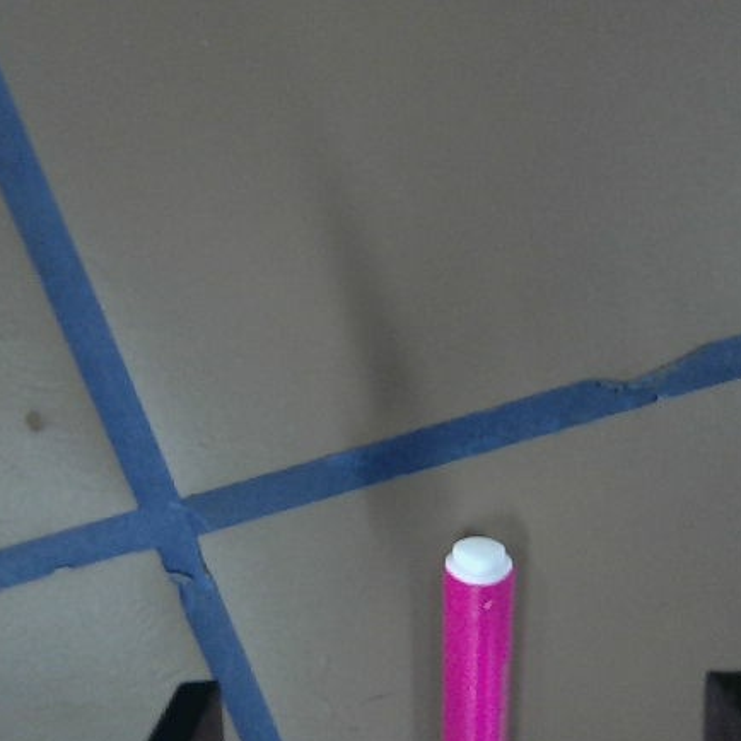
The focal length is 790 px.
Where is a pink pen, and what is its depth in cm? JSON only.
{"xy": [477, 565], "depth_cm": 17.8}
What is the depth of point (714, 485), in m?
0.178
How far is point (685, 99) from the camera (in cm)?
15.4
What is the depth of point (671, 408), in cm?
17.3
